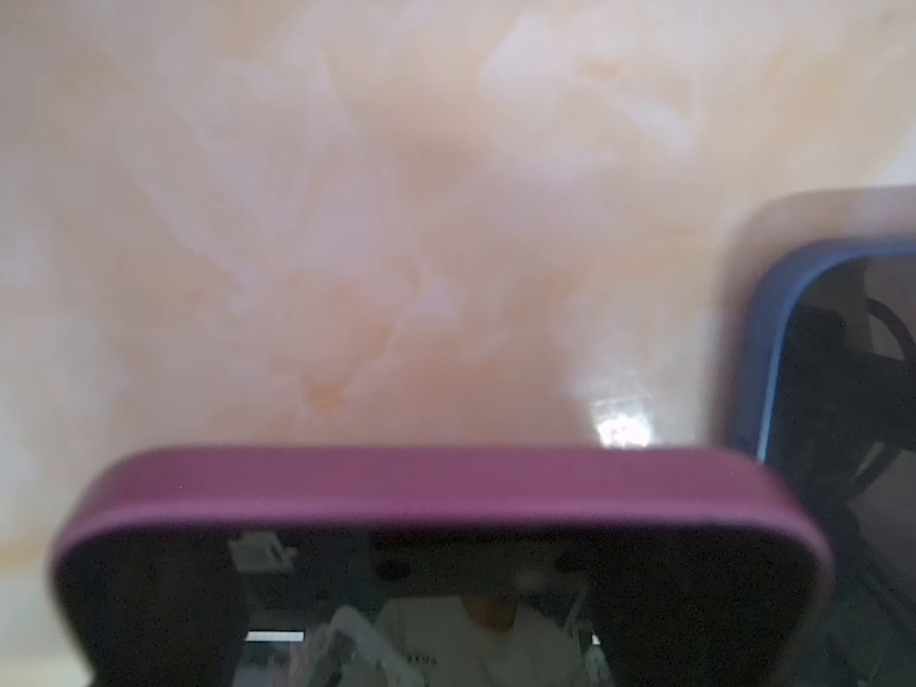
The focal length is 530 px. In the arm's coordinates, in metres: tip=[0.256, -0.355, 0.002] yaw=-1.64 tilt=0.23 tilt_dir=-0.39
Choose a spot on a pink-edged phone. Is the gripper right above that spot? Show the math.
Pink-edged phone: pixel (321, 608)
Going straight down, the gripper lands at: (428, 596)
Gap right in the image ≈ -0.015 m
Gap up in the image ≈ 0.023 m (measured parallel to the ground, though from here the point appears below the landing spot)
Image right, in the arm's axes = (cos(yaw), sin(yaw)) = (cos(-1.64), sin(-1.64)) = (-0.069, -0.998)
Image up, in the arm's axes = (-sin(yaw), cos(yaw)) = (0.998, -0.069)
Move = gap right × image right + gap up × image up = -0.015 × (-0.069, -0.998) + 0.023 × (0.998, -0.069) = (0.024, 0.013) m
Goal = tip + move = (0.256, -0.355) + (0.024, 0.013) = (0.280, -0.342) m
Length of the move = √(0.024² + 0.013²) = 0.027 m
Lined up (within 0.02 m)? 0.027 ≥ 0.02, so no
